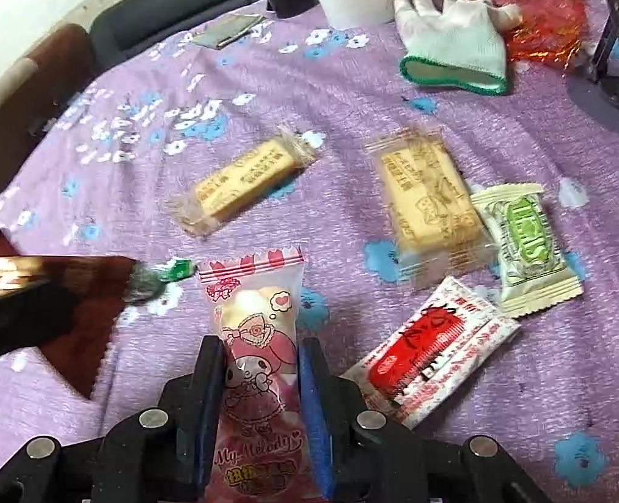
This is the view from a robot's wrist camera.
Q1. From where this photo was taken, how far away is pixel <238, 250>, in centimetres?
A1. 20.3 centimetres

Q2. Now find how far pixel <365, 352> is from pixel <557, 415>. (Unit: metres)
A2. 0.081 metres

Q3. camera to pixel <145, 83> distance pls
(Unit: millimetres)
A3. 466 millimetres

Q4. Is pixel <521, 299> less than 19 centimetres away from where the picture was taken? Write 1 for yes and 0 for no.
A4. 1

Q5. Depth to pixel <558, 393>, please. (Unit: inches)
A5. 4.2 inches

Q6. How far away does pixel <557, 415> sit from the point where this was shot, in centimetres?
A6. 10.2 centimetres

